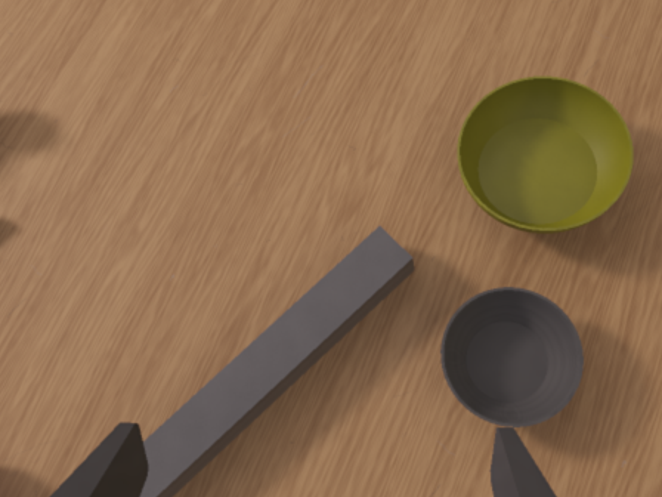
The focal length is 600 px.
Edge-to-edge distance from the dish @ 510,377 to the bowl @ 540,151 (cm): 3.1cm
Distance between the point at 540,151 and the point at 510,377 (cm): 13.6cm
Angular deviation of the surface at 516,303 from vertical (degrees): 30 degrees
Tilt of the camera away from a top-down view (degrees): 22 degrees
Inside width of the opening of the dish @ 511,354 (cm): 6.9cm
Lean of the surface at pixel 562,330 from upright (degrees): 28 degrees
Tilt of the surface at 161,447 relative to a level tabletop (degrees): 0 degrees
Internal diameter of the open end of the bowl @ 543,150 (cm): 9.2cm
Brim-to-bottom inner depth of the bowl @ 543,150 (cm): 2.4cm
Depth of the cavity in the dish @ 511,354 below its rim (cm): 2.2cm
